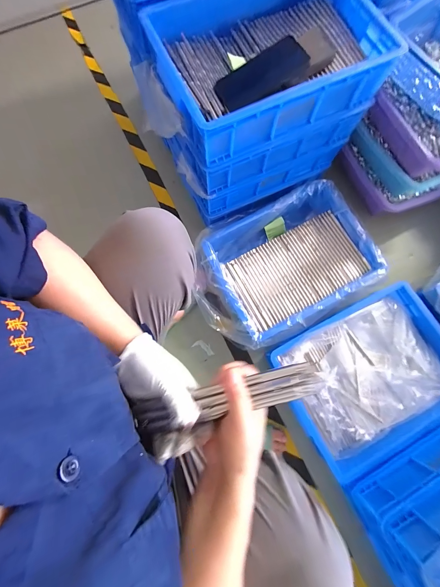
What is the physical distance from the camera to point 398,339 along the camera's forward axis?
687mm

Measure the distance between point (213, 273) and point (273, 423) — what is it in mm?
420

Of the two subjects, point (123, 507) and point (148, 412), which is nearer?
point (123, 507)

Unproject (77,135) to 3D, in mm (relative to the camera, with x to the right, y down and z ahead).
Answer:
(-540, -602, 917)

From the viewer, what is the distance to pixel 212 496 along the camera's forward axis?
0.270 m

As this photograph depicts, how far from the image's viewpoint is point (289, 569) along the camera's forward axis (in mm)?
294

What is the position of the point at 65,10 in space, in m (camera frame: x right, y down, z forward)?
(-0.642, -1.179, 0.964)

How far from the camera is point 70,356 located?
21.6 cm

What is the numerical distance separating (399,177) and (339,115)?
0.289 metres

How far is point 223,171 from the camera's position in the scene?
21.10 inches

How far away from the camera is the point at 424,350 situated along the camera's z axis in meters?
0.688

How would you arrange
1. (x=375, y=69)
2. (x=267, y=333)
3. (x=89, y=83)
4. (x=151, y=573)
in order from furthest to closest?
(x=89, y=83)
(x=267, y=333)
(x=375, y=69)
(x=151, y=573)

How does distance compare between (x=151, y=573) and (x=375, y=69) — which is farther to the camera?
(x=375, y=69)

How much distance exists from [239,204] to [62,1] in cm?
115.2

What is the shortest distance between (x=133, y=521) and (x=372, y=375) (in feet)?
2.158

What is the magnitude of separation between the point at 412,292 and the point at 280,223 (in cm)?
38.7

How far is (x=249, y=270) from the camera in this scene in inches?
28.66

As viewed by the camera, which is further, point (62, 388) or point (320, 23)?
point (320, 23)

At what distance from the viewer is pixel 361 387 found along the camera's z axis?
26.34 inches

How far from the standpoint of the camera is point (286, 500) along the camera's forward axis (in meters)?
0.338

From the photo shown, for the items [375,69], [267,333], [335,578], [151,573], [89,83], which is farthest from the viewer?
[89,83]

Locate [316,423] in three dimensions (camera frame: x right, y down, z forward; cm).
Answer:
(23.3, 31.0, 66.4)

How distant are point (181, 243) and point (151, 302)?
3.86 inches
